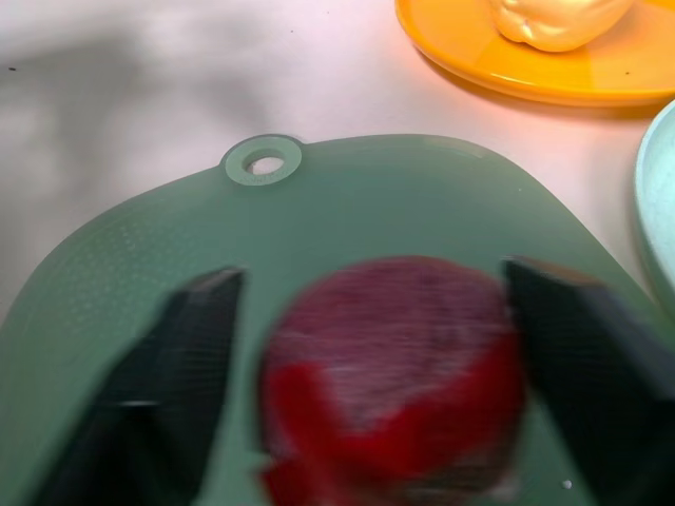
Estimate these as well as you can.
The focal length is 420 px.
If you measured straight from the spot at (421, 291) to the spot at (501, 438) with a ruler, what would you get, in mm? Reply in plain English.
Somewhere around 30mm.
Which is farther out, the spot at (526, 119) or the spot at (421, 291)? Reply in plain English.
The spot at (526, 119), by depth.
Estimate depth: the spot at (419, 316). Report lengths in mm. Reply in plain English.
Looks like 80mm.
Find the distance between the spot at (501, 438) and the camera. Report lengths in mm. Reply in plain English.
Approximately 73mm.
How far back from the lens is the spot at (464, 334), in mm? Reply in plain English.
The spot at (464, 334) sits about 78mm away.
Give me the depth of the spot at (348, 410). Report lengths in mm. Reply in plain English.
Approximately 67mm.
